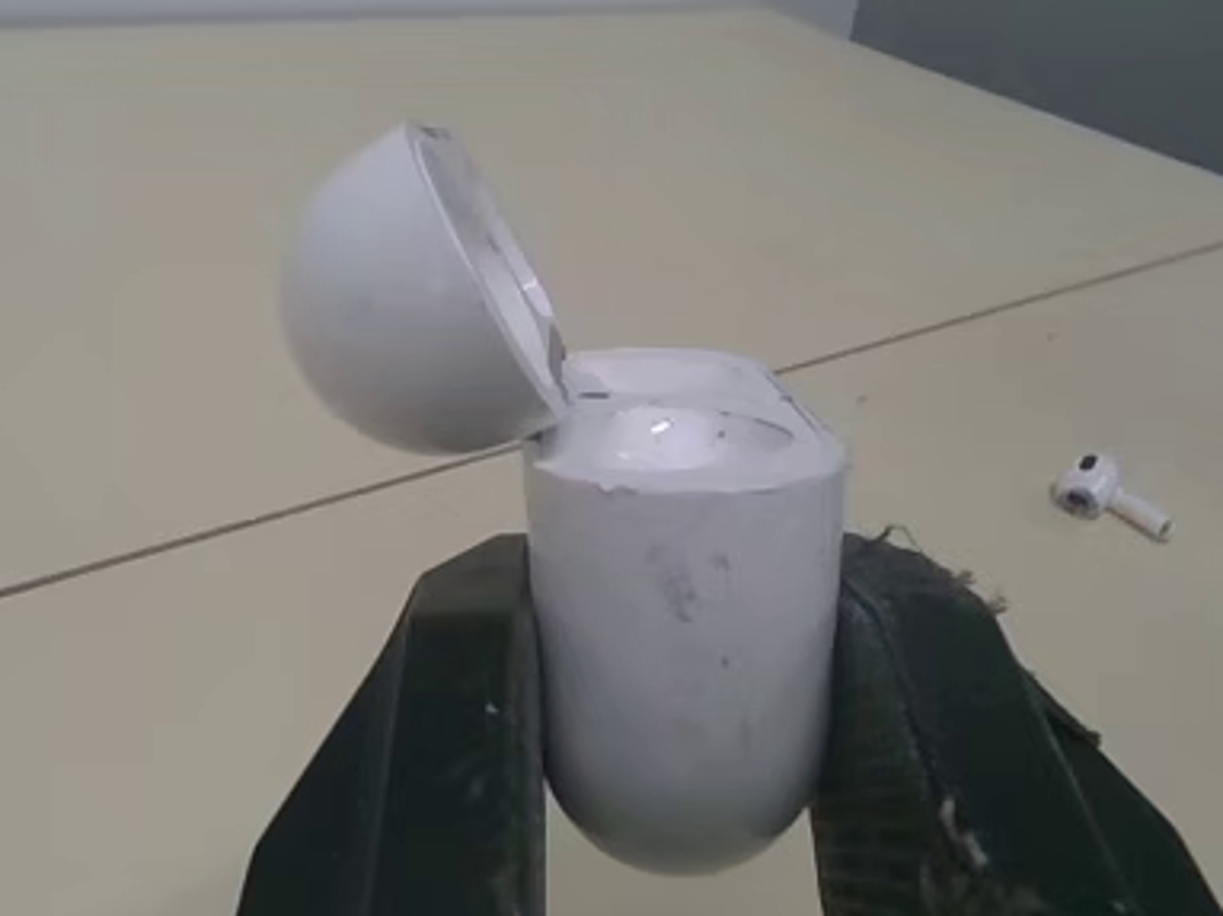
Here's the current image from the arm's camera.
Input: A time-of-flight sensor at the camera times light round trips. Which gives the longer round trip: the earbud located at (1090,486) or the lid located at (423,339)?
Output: the earbud
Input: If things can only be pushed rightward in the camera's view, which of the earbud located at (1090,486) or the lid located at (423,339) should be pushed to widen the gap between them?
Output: the earbud
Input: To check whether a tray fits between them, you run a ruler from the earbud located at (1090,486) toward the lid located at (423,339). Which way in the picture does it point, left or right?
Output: left
